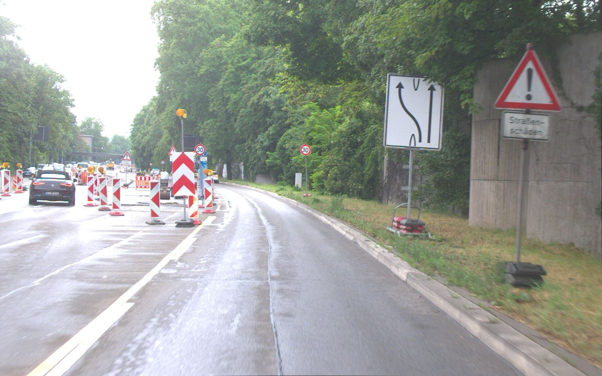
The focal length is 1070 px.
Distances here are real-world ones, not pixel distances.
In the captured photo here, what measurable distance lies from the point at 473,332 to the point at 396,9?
53.0ft

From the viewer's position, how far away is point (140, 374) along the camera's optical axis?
8020 mm

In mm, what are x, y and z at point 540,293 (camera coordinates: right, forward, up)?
(2535, 11288, -1144)

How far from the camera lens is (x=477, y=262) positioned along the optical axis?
54.0 ft

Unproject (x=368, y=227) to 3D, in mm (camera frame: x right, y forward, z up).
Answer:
(1728, 26700, -1069)

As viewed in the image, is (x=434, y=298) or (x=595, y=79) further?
(x=595, y=79)

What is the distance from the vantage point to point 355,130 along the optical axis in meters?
62.5

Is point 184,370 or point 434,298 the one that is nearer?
point 184,370

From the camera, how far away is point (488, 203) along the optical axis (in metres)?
27.2

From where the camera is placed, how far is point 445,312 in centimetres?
1169

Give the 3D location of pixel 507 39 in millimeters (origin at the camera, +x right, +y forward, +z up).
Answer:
(4637, 23890, 3209)

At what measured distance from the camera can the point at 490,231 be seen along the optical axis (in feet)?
78.8

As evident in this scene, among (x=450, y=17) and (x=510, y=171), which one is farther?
(x=510, y=171)

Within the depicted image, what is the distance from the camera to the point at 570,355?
834 cm

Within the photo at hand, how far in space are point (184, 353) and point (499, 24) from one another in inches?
618

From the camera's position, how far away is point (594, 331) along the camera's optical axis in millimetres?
9203

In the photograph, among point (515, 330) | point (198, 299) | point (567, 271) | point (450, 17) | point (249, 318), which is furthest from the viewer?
point (450, 17)

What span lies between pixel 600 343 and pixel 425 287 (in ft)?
17.5

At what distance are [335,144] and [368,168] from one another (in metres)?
3.92

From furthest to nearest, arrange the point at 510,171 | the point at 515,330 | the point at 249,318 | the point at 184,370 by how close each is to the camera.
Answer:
the point at 510,171
the point at 249,318
the point at 515,330
the point at 184,370

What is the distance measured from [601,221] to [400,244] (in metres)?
4.09

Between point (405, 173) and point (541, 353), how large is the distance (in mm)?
37486

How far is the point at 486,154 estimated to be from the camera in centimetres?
2734
